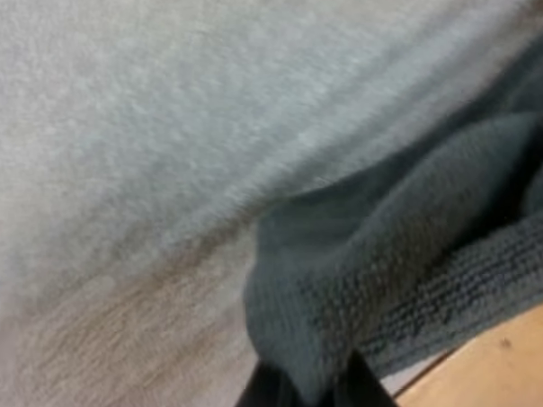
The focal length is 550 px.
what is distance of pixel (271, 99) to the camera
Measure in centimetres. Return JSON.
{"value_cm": 35.5}
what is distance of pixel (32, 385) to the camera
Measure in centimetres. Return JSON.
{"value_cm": 35.9}
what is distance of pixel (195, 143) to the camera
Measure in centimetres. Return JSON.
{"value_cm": 35.7}
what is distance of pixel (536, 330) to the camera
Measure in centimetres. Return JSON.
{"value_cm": 35.3}
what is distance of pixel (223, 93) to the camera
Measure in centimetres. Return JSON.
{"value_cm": 35.5}
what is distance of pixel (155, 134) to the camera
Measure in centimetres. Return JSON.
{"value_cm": 35.7}
